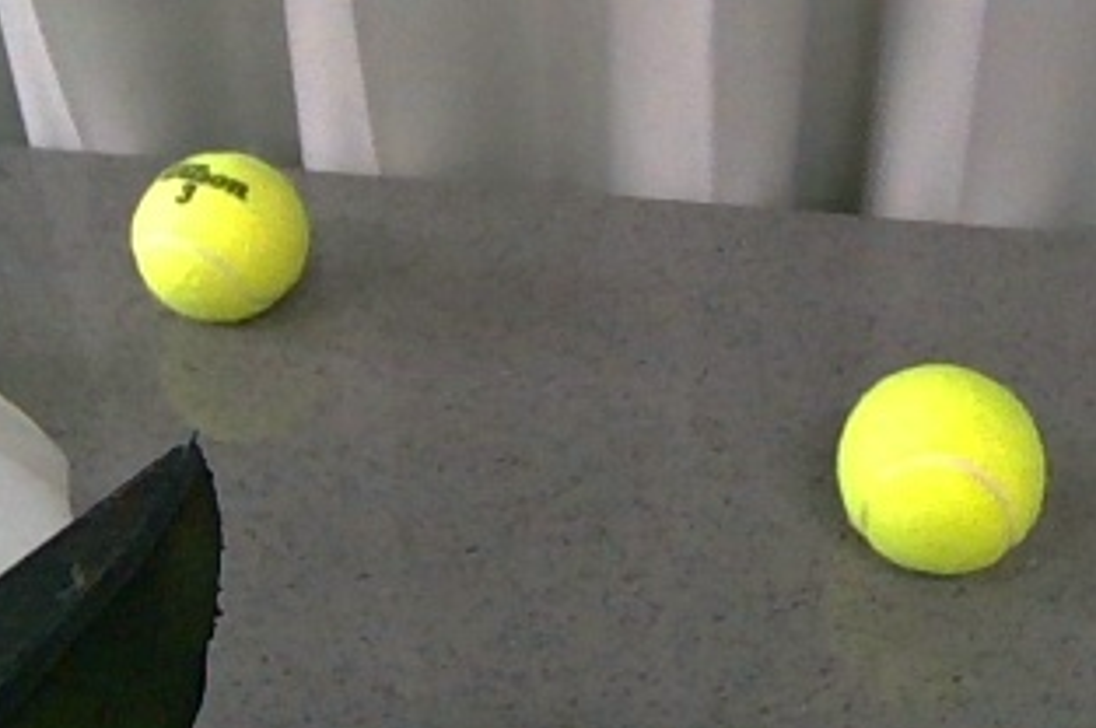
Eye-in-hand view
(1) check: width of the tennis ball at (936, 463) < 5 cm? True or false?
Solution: False.
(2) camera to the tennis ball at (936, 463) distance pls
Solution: 44 cm.
